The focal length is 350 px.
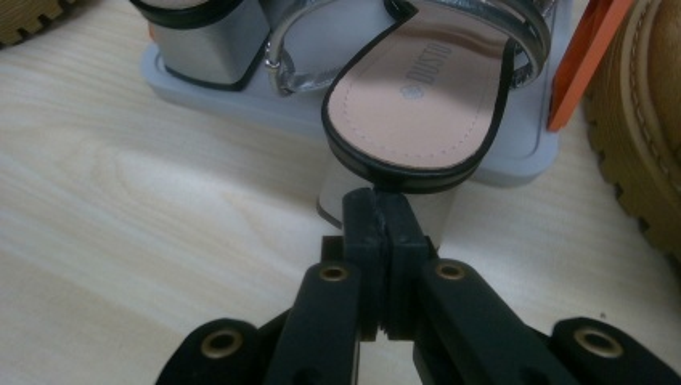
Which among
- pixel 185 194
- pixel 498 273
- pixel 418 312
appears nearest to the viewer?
pixel 418 312

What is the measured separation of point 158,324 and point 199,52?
0.13 m

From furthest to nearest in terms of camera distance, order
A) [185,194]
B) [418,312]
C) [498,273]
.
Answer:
[185,194] → [498,273] → [418,312]

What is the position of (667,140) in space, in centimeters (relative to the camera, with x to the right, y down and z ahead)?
(13.8, -2.2, 14.6)

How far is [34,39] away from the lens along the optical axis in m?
0.24

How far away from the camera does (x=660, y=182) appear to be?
0.15 meters

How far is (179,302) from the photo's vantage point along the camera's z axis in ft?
0.54

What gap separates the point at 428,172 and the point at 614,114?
0.14 m

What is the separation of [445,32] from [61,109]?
0.741 feet

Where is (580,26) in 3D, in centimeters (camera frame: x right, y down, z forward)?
(12.0, -8.3, 17.2)

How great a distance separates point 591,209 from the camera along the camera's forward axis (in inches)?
6.67

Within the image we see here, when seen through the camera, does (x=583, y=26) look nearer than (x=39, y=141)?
Yes

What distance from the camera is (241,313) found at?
162mm

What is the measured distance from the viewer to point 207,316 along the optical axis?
0.531 feet

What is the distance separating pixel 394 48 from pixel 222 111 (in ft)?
0.39

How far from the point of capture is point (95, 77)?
0.722 feet

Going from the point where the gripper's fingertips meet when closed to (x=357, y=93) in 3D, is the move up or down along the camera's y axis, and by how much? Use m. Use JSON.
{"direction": "up", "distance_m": 0.034}

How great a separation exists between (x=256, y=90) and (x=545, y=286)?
0.578ft

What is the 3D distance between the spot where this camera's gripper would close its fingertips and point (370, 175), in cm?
2.5

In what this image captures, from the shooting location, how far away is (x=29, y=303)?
16.9 centimetres

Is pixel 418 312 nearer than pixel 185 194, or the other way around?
pixel 418 312

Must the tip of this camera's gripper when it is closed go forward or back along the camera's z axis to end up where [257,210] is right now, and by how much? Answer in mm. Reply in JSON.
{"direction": "forward", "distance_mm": 68}

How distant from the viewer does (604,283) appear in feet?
0.51

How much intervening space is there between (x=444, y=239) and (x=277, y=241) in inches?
3.21

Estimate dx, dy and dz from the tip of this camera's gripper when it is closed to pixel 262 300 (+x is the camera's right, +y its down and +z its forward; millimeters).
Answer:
(-45, 44, 51)

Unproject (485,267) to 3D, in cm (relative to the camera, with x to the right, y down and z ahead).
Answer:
(6.8, 3.5, 16.2)

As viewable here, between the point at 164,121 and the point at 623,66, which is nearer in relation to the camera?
the point at 623,66
